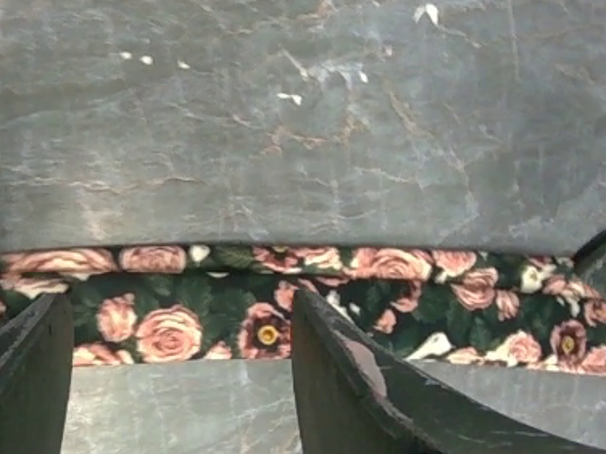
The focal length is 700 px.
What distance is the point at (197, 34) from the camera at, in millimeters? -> 239 mm
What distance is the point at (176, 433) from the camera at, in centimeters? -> 25.6 cm
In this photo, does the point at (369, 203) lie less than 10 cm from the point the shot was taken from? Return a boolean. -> false
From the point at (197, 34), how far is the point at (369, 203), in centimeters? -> 9.9 cm
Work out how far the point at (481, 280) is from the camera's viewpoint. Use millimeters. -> 323 mm
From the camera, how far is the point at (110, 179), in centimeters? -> 22.9 cm
